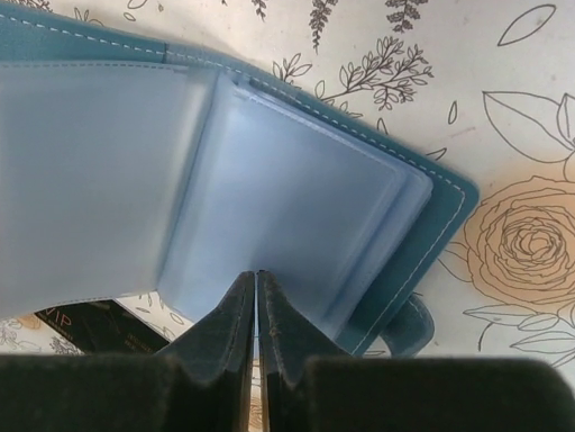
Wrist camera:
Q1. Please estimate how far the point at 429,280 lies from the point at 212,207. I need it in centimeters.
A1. 7.3 centimeters.

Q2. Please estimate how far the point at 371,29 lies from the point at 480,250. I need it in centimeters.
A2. 6.9 centimeters.

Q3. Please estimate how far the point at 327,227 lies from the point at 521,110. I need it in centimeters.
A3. 5.9 centimeters.

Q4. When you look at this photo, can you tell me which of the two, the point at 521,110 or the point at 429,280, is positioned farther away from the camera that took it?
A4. The point at 429,280.

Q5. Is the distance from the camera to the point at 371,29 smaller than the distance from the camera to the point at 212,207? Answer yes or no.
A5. Yes.

